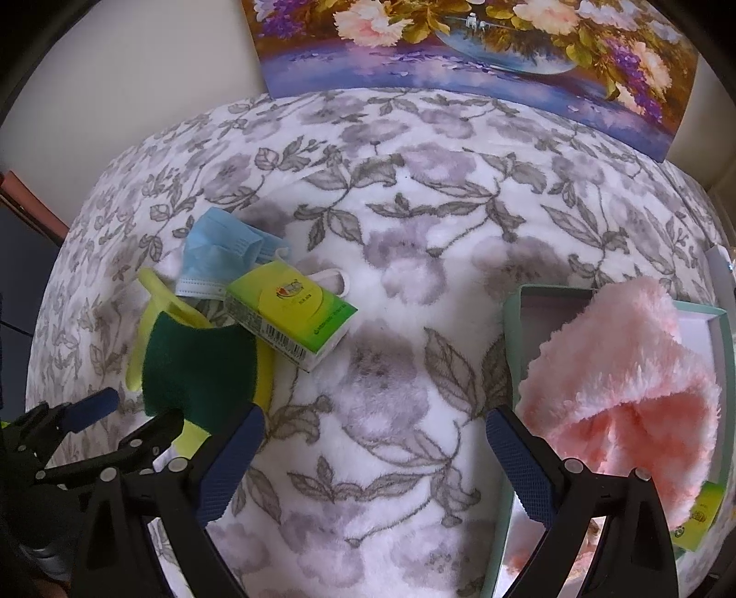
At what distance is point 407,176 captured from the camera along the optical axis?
0.664 feet

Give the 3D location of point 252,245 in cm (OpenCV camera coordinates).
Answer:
(-7.9, -5.2, 16.8)

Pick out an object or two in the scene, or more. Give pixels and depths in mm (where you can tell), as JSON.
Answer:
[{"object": "pale green box", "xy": [511, 322], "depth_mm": 146}, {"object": "fluffy pink cloth", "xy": [626, 382]}, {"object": "flower painting", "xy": [460, 55]}, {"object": "floral grey-and-white blanket", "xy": [405, 239], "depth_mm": 188}]

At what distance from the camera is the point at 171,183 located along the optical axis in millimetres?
256

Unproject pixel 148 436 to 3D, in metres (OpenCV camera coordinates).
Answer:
(-0.118, 0.059, 0.105)

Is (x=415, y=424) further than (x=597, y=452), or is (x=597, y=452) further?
(x=415, y=424)

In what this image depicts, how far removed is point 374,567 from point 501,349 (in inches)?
6.32

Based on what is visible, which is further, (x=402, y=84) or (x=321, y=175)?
(x=402, y=84)

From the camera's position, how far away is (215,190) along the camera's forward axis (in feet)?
0.77

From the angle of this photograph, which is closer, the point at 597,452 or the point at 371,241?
the point at 597,452

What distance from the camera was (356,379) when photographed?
6.49 inches

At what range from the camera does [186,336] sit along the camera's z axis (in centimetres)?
14.8

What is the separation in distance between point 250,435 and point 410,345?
10.5cm

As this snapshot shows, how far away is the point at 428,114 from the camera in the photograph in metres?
0.23

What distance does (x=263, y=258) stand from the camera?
176 millimetres

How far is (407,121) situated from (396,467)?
0.984ft

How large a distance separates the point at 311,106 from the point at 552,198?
0.929 ft

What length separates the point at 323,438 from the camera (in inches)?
6.17
